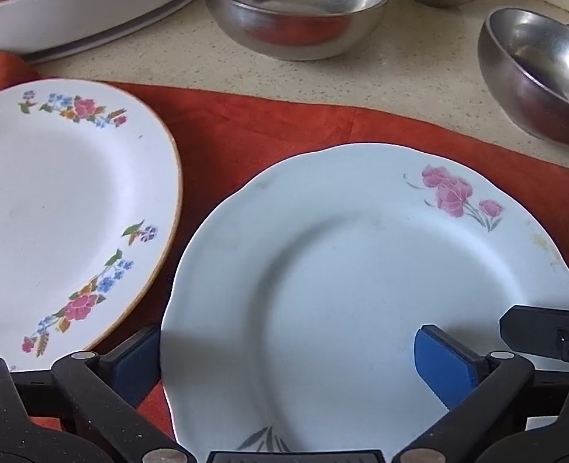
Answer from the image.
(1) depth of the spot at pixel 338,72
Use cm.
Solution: 26.3 cm, roughly.
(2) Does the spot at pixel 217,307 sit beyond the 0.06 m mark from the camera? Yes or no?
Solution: Yes.
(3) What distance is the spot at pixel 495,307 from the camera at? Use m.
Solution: Depth: 0.158 m.
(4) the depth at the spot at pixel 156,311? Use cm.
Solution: The spot at pixel 156,311 sits about 16.5 cm away.
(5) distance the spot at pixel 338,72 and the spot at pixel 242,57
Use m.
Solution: Best guess: 0.062 m.
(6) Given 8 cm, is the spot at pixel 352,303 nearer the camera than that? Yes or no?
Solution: No.
